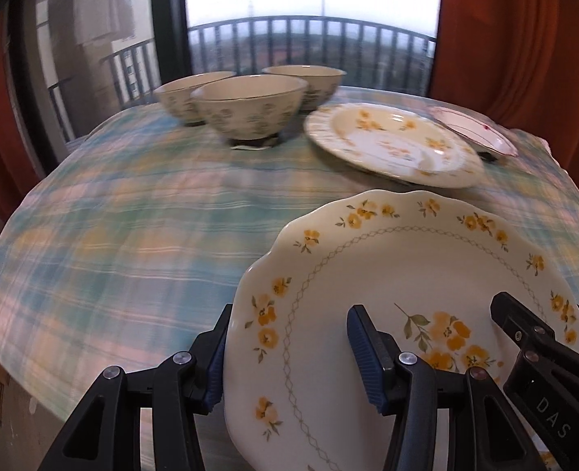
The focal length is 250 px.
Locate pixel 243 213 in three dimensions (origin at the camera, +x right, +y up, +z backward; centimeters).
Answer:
(-3.6, 1.8, -19.6)

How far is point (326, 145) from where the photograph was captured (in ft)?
0.686

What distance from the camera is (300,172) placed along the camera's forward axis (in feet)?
0.773

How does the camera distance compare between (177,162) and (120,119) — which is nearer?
(177,162)

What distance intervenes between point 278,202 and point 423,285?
0.127 m

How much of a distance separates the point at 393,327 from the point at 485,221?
10.9cm

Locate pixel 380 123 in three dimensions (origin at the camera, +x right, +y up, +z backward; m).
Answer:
(0.122, 0.152, -0.300)

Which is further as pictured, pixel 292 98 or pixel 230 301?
pixel 292 98

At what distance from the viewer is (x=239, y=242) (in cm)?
17.5

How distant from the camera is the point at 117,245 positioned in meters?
0.173

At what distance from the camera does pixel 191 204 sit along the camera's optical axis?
0.671 ft

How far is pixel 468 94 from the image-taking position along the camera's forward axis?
43.0 centimetres

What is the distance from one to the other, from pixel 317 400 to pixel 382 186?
0.190 meters

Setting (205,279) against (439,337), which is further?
(205,279)

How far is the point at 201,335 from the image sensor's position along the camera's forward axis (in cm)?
8.9

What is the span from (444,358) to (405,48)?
74.4 centimetres

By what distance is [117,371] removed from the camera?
61mm

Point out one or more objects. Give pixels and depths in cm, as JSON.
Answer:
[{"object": "scalloped cream plate", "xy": [413, 269], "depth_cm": 14.2}, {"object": "plaid cloth", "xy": [127, 224], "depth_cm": 19.0}]
